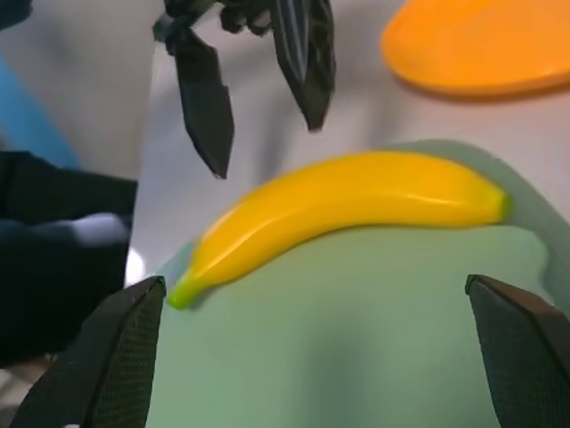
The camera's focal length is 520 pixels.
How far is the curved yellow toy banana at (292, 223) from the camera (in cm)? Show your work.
True span: about 14.3 cm
Opposite edges: (194, 251), (475, 174)
Apparent span = sqrt((475 - 194)^2 + (251 - 174)^2) = 291 px
Depth = focal length * true span / apparent span = 520 * 14.3 / 291 = 25.6 cm
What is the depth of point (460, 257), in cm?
21.6
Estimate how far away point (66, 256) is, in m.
0.514
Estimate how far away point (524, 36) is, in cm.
30.2
